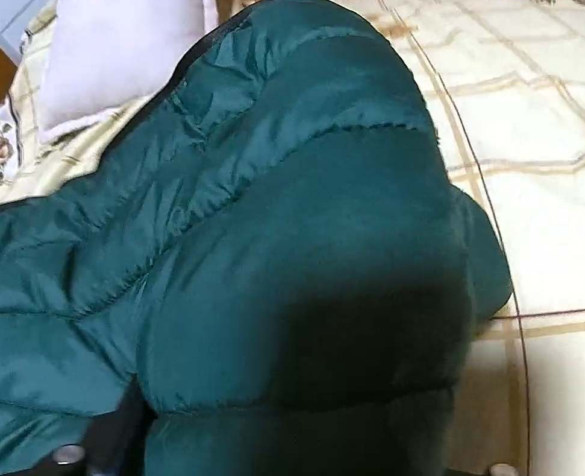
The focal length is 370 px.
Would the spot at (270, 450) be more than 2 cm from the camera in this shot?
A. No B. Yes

B

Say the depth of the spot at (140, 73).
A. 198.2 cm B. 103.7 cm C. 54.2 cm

C

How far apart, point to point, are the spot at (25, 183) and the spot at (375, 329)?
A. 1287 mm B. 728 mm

B

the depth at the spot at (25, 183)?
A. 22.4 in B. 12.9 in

A

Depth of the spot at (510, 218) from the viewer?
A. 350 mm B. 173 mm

B

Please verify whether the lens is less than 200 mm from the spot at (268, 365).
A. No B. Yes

B

